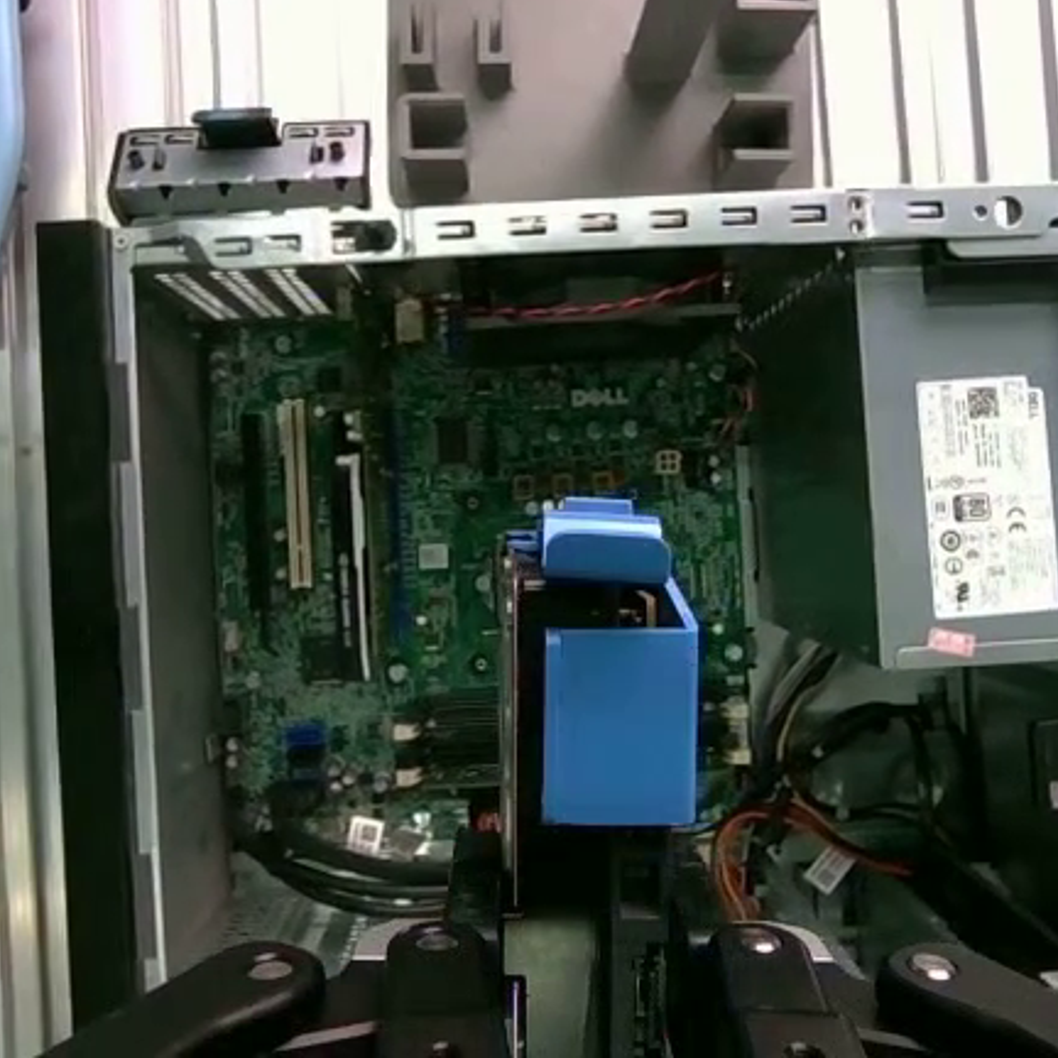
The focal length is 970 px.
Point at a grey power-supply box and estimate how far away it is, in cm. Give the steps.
Position in the image: (931, 495)
Endpoints: (920, 255), (943, 663)
Size in pixels = √((943 - 920)² + (663 - 255)²) = 409 px
True size ≈ 13.3 cm
Depth = focal length × true size / size in pixels = 970 × 13.3 / 409 = 31.5 cm
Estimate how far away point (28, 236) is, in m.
0.464
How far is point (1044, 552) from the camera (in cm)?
31.5
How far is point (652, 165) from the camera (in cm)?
46.8
